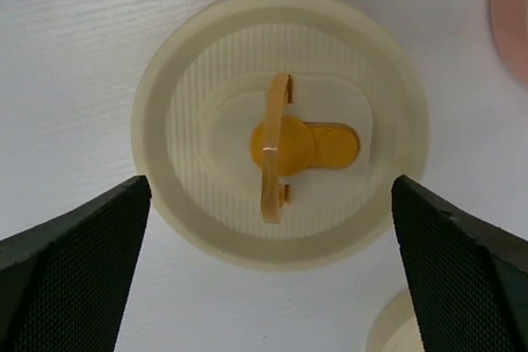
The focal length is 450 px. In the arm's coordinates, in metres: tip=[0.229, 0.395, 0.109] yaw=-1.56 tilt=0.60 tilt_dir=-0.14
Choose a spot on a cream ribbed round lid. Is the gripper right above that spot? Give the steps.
Cream ribbed round lid: at (281, 117)
Going straight down, the gripper lands at: (264, 168)
Error right in the picture ~ 0.007 m
Error up in the picture ~ 0.016 m
Picture right, in the arm's axes = (cos(yaw), sin(yaw)) = (cos(-1.56), sin(-1.56)) = (0.011, -1.000)
Picture up, in the arm's axes = (-sin(yaw), cos(yaw)) = (1.000, 0.011)
Move = error right * picture right + error up * picture up = 0.007 * (0.011, -1.000) + 0.016 * (1.000, 0.011) = (0.016, -0.007) m
New position = tip + move = (0.229, 0.395) + (0.016, -0.007) = (0.245, 0.388) m
Length of the move = sqrt(0.016**2 + (-0.007)**2) = 0.017 m
Lined up (within 0.02 m)? 0.017 < 0.02, so yes
